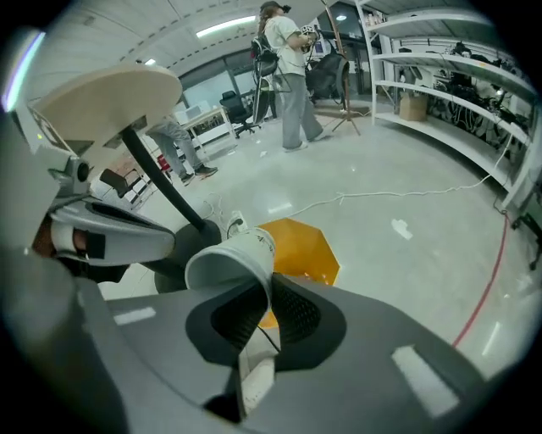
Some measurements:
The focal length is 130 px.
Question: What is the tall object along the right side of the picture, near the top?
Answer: It is a white metal shelving unit with items on its shelves.

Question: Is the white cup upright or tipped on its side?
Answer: Tipped on its side

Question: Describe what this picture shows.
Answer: A gripper holds a white cup above an orange container in a workshop-like room, with a round table on the left, shelves on the right and people standing in the background.

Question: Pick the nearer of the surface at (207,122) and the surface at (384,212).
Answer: surface at (384,212)

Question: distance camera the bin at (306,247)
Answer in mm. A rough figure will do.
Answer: 335

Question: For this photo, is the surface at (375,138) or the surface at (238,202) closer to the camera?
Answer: surface at (238,202)

